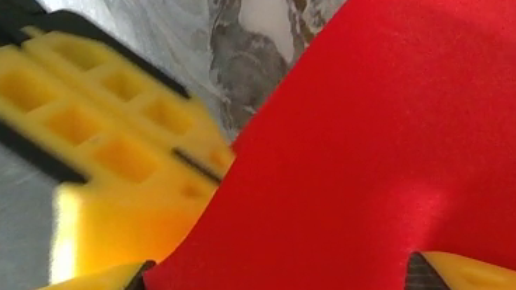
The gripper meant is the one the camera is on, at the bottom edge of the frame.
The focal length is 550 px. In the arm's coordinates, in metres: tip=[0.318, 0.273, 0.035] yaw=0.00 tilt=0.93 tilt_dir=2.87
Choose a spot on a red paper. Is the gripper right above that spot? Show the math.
Red paper: at (502, 90)
Going straight down, the gripper lands at: (305, 271)
Gap right in the image ~ 0.025 m
Gap up in the image ~ 0.035 m
Image right, in the arm's axes = (cos(yaw), sin(yaw)) = (cos(0.00), sin(0.00)) = (1.000, 0.000)
Image up, in the arm's axes = (-sin(yaw), cos(yaw)) = (0.000, 1.000)
Move = gap right * image right + gap up * image up = 0.025 * (1.000, 0.000) + 0.035 * (0.000, 1.000) = (0.025, 0.035) m
Target = tip + move = (0.318, 0.273) + (0.025, 0.035) = (0.343, 0.308) m
Distance to move = sqrt(0.025**2 + 0.035**2) = 0.043 m
Lined up (within 0.02 m)? 0.043 >= 0.02, so no
